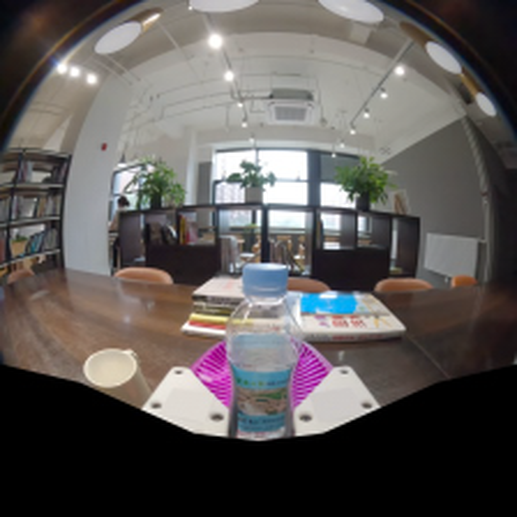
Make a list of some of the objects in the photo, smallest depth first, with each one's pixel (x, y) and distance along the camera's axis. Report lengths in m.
1. white mug: [114, 372]; 0.163 m
2. book: [227, 291]; 0.528 m
3. orange chair: [388, 285]; 0.803 m
4. orange chair: [303, 285]; 0.839 m
5. orange chair: [130, 273]; 0.911 m
6. black bookshelf: [317, 222]; 1.493 m
7. green potted plant: [368, 183]; 1.512 m
8. green potted plant: [158, 183]; 1.628 m
9. green potted plant: [250, 176]; 1.727 m
10. ceiling air conditioner: [285, 105]; 2.618 m

